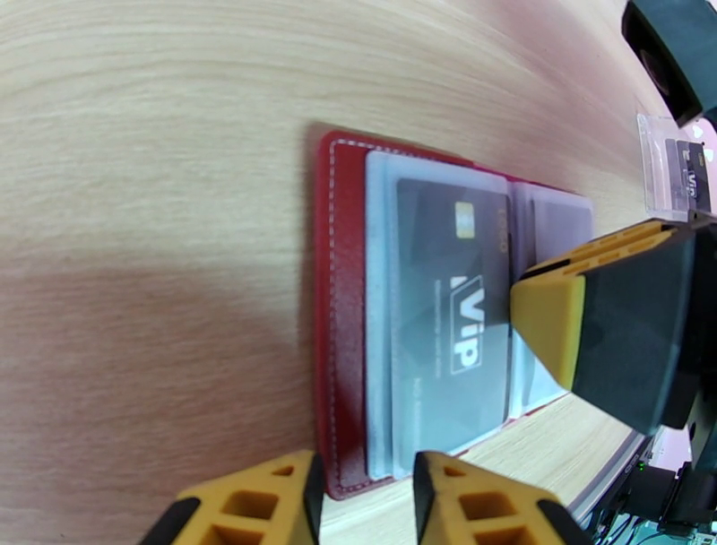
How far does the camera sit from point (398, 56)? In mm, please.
110 millimeters.
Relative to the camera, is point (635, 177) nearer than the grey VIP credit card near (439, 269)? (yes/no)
No.
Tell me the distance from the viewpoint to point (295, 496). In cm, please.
6.7 centimeters.
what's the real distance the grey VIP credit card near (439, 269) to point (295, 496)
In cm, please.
7.3 centimeters.
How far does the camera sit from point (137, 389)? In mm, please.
74 millimeters.
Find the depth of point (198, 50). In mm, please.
77 millimeters.
